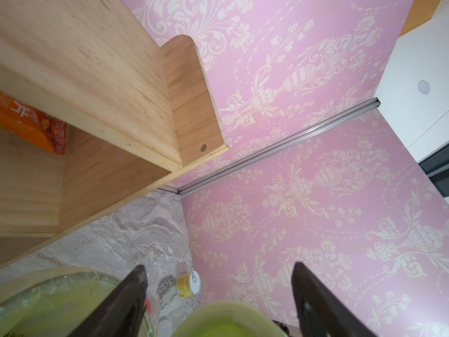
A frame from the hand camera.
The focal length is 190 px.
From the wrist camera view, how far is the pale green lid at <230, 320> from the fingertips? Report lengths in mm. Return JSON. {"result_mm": 24}
